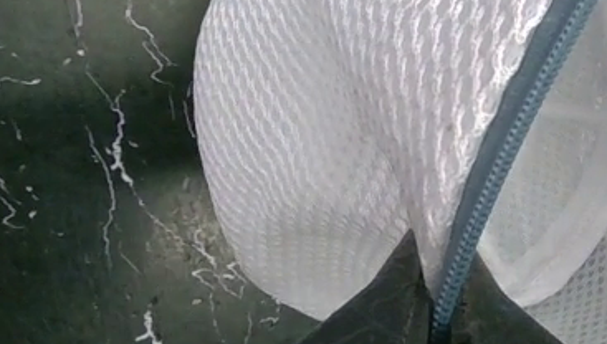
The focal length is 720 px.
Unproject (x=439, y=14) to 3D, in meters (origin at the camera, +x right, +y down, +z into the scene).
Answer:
(0.021, -0.025, 0.109)

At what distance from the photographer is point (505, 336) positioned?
86mm

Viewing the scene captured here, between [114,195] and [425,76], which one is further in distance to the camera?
[114,195]

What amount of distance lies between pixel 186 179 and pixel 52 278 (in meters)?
0.06

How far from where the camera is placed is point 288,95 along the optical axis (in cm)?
16.4

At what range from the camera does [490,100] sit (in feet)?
0.31

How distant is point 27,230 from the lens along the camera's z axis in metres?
0.28

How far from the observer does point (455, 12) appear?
0.347ft

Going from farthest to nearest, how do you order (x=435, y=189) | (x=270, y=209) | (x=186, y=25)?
(x=186, y=25)
(x=270, y=209)
(x=435, y=189)

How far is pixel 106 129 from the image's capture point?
0.897 ft

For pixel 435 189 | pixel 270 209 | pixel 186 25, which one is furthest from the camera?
pixel 186 25

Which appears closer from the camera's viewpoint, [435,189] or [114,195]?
[435,189]

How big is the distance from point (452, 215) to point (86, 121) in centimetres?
19.8

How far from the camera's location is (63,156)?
10.73 inches

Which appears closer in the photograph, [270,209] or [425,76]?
[425,76]

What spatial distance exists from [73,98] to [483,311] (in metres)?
0.21

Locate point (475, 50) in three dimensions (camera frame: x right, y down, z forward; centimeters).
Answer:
(2.5, -1.7, 10.0)

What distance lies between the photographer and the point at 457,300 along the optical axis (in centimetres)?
9.9

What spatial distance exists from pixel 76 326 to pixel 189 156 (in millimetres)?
75

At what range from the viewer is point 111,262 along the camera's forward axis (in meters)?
0.28

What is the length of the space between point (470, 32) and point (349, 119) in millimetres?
51

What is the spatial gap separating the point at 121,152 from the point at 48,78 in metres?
0.04

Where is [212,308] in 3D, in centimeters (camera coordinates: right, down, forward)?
(-3.4, 5.3, 29.3)
